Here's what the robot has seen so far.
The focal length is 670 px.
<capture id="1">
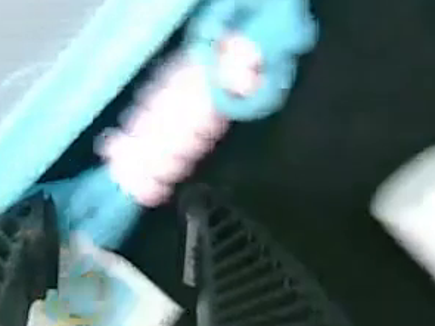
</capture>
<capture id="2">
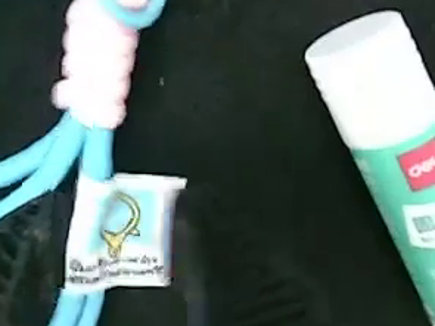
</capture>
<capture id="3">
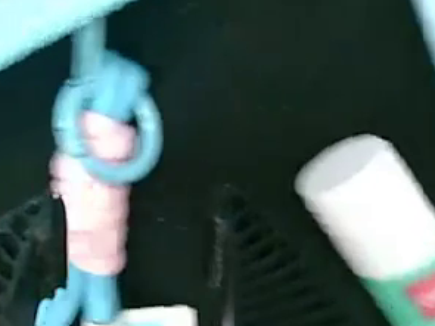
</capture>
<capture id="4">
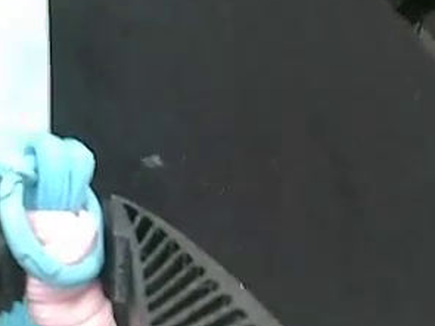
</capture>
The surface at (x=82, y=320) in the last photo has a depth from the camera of 127 millimetres.
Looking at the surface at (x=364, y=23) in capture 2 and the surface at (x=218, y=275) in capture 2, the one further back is the surface at (x=364, y=23) in capture 2.
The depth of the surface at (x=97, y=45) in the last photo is 363 millimetres.
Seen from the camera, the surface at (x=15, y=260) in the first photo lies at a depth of 108 millimetres.
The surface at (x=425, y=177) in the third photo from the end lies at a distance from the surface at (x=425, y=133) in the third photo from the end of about 9 millimetres.
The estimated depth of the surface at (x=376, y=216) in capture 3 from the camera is 134 millimetres.
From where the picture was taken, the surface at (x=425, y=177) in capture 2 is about 142 millimetres away.
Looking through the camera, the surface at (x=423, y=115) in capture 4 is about 450 millimetres away.
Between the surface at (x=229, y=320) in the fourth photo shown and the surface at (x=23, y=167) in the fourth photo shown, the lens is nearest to the surface at (x=229, y=320) in the fourth photo shown.
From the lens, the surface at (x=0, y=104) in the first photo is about 128 millimetres away.
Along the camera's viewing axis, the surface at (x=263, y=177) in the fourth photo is 377 millimetres out.
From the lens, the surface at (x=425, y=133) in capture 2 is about 139 millimetres away.
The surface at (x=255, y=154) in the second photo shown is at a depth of 159 millimetres.
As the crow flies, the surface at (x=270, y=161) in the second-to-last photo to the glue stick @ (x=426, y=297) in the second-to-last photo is 40 millimetres.
